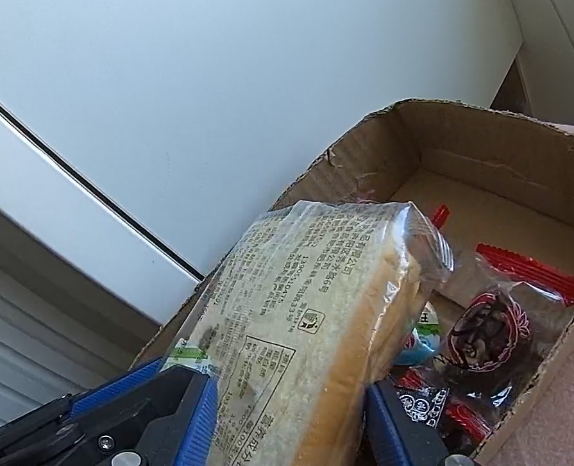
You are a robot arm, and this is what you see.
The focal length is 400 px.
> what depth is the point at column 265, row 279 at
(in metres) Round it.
0.13
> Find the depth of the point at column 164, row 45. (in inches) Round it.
8
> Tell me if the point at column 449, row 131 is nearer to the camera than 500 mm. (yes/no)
Yes
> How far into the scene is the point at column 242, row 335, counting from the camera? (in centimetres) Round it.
12
